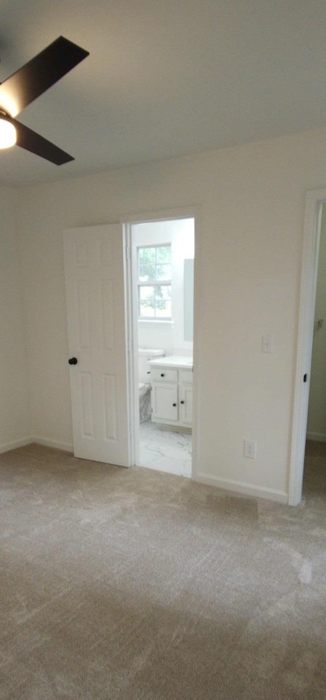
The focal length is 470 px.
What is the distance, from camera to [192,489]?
358 cm

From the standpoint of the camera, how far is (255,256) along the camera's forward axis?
3386 millimetres

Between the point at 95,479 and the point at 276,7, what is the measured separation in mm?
3159

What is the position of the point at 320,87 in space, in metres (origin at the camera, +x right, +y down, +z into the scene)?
(0.75, -1.22, 2.49)

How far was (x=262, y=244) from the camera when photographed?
11.0 ft

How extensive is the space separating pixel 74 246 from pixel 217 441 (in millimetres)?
2069

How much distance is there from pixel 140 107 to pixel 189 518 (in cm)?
246

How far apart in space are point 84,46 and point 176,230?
3483mm

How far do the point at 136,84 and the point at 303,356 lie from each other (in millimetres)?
1878

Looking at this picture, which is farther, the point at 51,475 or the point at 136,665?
the point at 51,475

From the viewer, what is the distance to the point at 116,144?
3.28 metres

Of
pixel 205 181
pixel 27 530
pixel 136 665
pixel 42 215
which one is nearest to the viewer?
pixel 136 665

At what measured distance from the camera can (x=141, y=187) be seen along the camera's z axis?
3853mm

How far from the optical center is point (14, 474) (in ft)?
12.9

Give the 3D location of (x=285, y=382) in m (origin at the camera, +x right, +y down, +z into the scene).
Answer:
(0.86, 0.25, 3.32)

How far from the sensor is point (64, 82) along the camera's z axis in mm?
2318

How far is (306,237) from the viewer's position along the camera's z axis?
319 cm

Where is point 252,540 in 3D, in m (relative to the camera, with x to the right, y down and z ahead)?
(0.56, 1.20, 2.79)

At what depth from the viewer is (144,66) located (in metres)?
2.22

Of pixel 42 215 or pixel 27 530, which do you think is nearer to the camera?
pixel 27 530

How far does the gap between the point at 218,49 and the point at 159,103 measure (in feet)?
1.85

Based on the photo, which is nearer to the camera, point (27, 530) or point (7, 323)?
point (27, 530)

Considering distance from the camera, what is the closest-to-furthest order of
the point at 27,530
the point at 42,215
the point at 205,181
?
1. the point at 27,530
2. the point at 205,181
3. the point at 42,215
